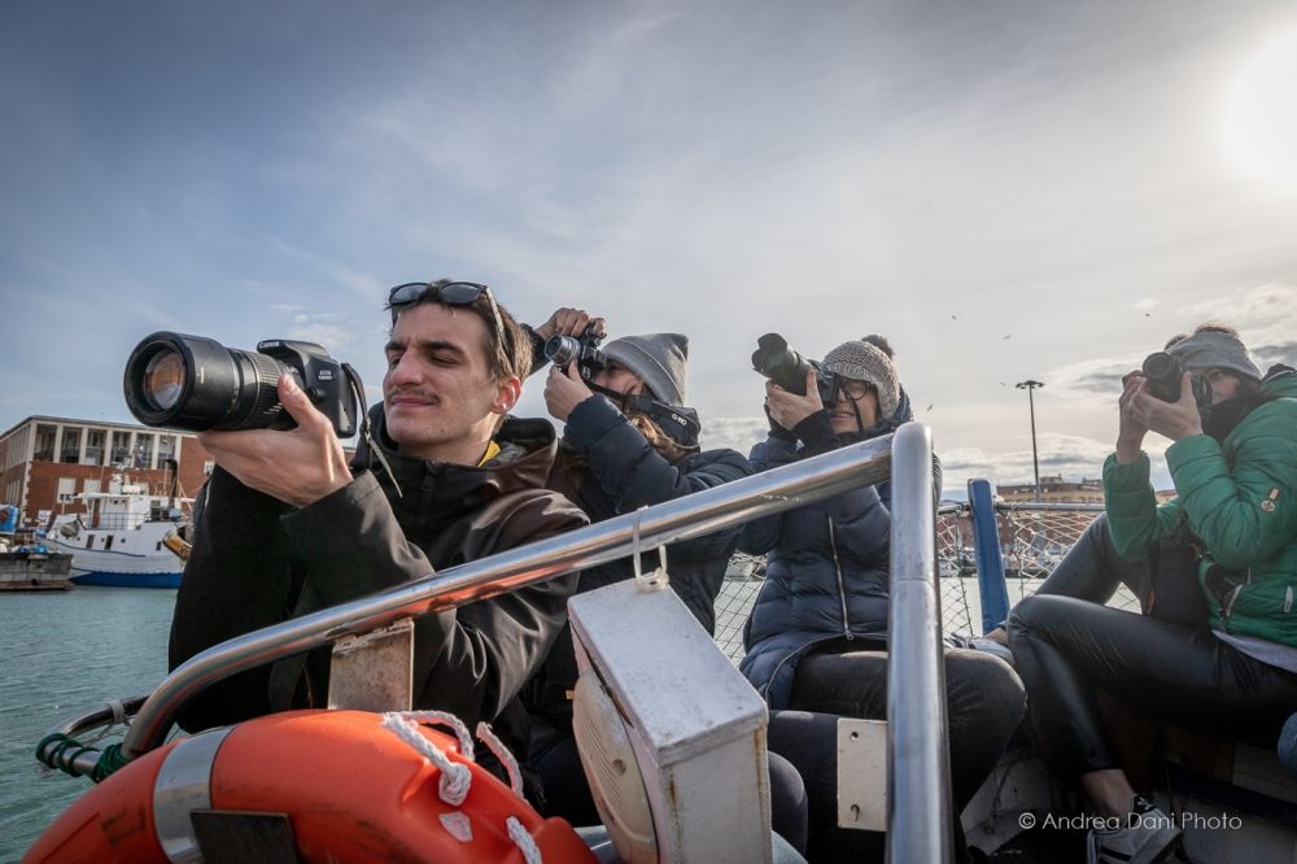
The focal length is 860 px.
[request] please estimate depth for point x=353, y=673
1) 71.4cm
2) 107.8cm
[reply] 2
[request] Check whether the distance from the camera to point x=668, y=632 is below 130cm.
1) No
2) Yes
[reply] 2
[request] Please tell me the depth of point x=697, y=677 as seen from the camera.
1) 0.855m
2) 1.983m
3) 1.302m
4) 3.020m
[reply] 1
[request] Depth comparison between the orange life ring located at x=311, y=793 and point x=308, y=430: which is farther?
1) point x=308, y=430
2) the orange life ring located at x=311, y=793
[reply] 1
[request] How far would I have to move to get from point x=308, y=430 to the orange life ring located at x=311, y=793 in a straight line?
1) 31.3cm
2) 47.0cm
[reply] 2
